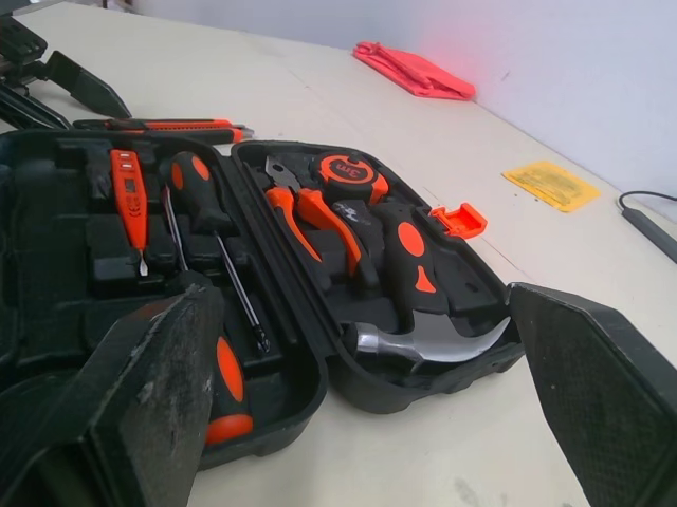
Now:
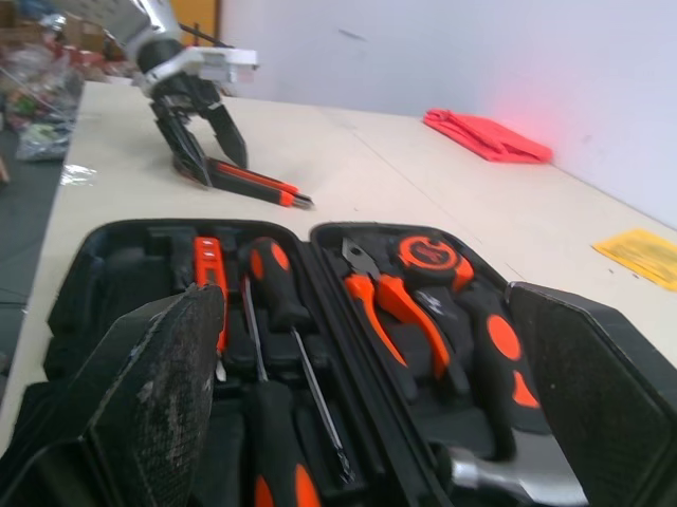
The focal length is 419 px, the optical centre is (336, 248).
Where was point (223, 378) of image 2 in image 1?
[145, 273]
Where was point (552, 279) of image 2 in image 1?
[464, 200]
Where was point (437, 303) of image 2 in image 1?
[353, 213]
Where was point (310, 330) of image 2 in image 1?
[231, 232]
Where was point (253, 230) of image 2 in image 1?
[172, 144]
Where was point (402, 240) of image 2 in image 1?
[323, 158]
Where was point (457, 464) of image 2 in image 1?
[362, 335]
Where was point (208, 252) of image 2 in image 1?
[126, 164]
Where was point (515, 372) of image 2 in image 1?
[419, 266]
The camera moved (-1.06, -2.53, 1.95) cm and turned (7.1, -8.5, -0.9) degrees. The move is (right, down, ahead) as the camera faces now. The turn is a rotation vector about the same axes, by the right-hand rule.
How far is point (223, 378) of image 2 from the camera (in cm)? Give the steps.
Match in image 1: (145, 273)
Lens distortion: small
With the camera's turn undone = (145, 273) rotated by (-7.1, 8.5, 0.9) degrees = (213, 321)
Disparity in y = 321 - 378 = -57 px
Pixels from centre = 321 - 248 = 73 px
Depth = (focal length · move down - pixels from centre · move ahead) / disparity = (419 · (-2.53) - 73 · 1.95) / (-57) = (-1060.07 - 142.35) / (-57) = -1202.42 / (-57) = 21.1 cm
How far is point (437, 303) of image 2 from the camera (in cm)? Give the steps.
Match in image 1: (353, 213)
Lens distortion: small
With the camera's turn undone = (353, 213) rotated by (-7.1, 8.5, 0.9) degrees = (416, 266)
Disparity in y = 266 - 303 = -37 px
Pixels from centre = 266 - 248 = 18 px
Depth = (focal length · move down - pixels from centre · move ahead) / disparity = (419 · (-2.53) - 18 · 1.95) / (-37) = (-1060.07 - 35.1) / (-37) = -1095.17 / (-37) = 29.6 cm
